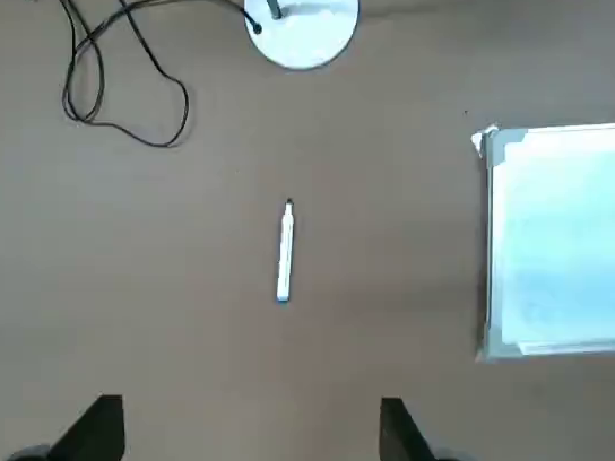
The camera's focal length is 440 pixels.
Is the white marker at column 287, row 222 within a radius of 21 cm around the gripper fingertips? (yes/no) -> no
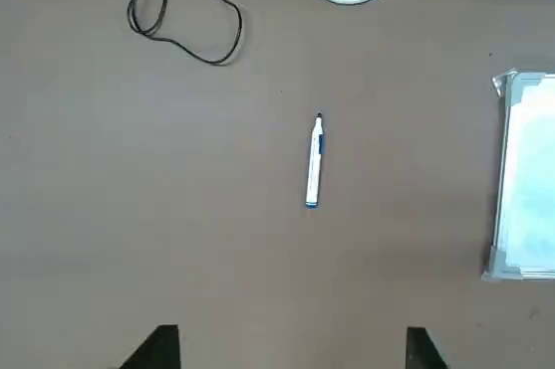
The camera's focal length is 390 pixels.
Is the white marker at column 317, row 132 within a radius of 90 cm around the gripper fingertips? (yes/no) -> yes
